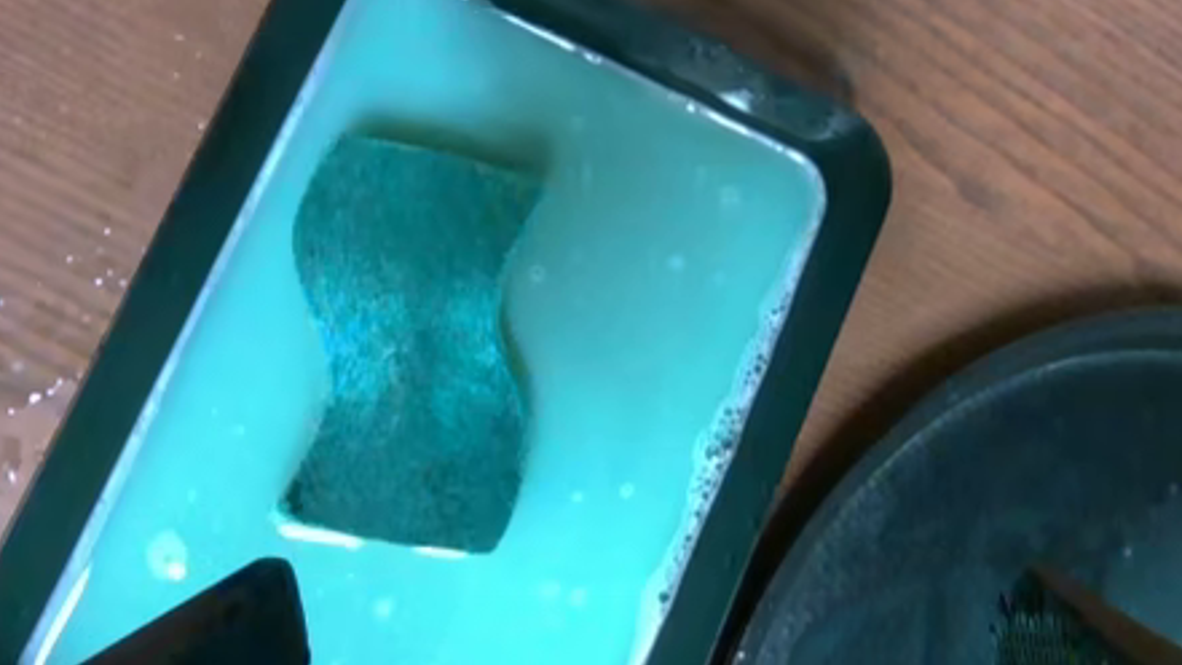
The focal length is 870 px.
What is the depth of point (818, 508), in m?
0.288
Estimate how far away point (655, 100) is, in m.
0.290
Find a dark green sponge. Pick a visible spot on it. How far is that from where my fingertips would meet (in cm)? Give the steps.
Where the fingertips would meet: at (643, 609), depth ≈ 9.5 cm
Dark green sponge: at (411, 218), depth ≈ 25.5 cm
Forward = object depth - fingertip depth = 25.5 - 9.5 = 16.0 cm
Right of the fingertips ≈ -6.9 cm
Down from the fingertips ≈ -5.8 cm
Total distance = √(forward² + right² + down²) = √(16.0² + (-6.9)² + (-5.8)²) = 18.4 cm
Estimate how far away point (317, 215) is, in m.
0.251
